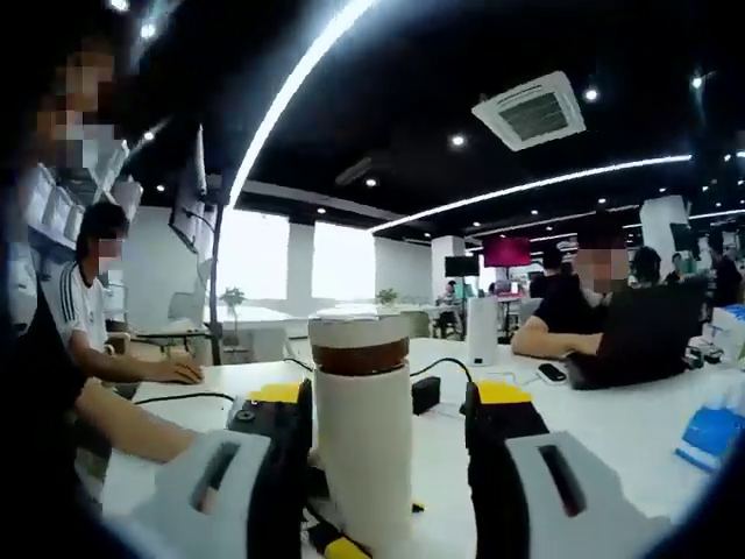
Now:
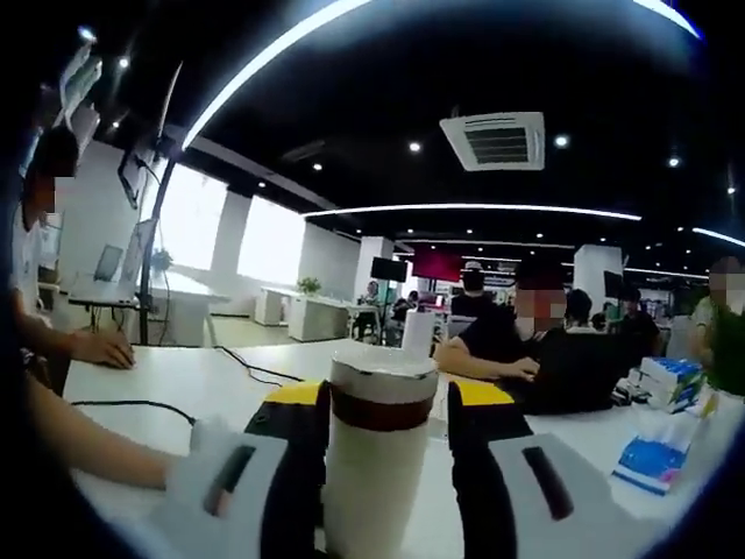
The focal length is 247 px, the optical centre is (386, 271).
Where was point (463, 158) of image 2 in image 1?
[507, 140]
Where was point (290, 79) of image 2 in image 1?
[316, 107]
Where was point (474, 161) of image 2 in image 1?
[518, 139]
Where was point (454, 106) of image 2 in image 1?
[481, 92]
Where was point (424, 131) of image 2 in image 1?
[461, 123]
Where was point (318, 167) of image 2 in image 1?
[372, 182]
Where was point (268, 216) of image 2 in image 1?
[334, 238]
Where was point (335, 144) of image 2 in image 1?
[382, 157]
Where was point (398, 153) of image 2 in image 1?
[444, 150]
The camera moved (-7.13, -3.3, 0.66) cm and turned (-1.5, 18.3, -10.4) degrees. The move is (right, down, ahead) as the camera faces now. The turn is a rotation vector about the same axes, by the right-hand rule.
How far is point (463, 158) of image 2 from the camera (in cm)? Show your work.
In image 1: (507, 140)
Lens distortion: too large to triangulate
Depth by eye ~ 254.5 cm
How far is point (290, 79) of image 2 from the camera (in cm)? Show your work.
In image 1: (316, 107)
Lens distortion: too large to triangulate
Depth by eye ~ 185.9 cm
